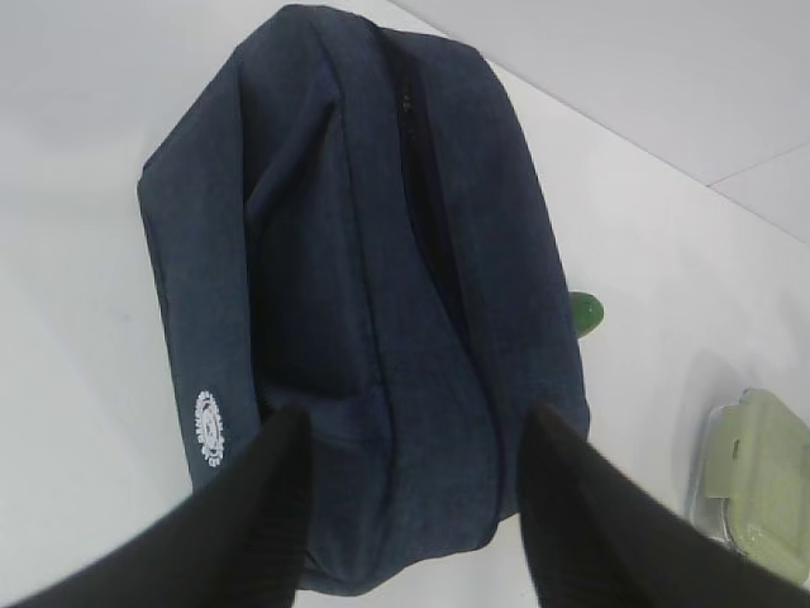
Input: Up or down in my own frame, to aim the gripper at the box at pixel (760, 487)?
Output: down
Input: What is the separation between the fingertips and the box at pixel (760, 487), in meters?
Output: 0.415 m
